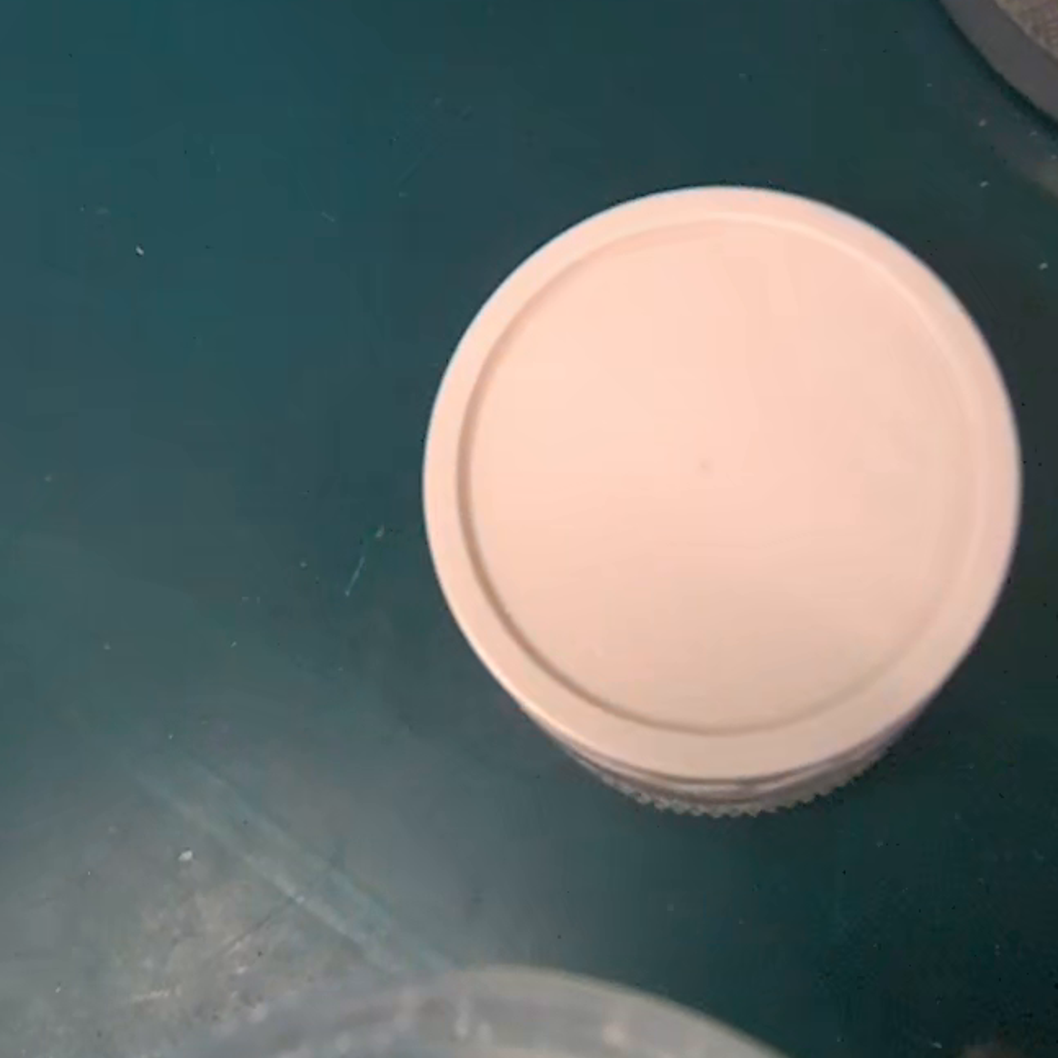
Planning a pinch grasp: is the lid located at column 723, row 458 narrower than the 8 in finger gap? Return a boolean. True
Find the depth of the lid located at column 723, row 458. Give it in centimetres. 15
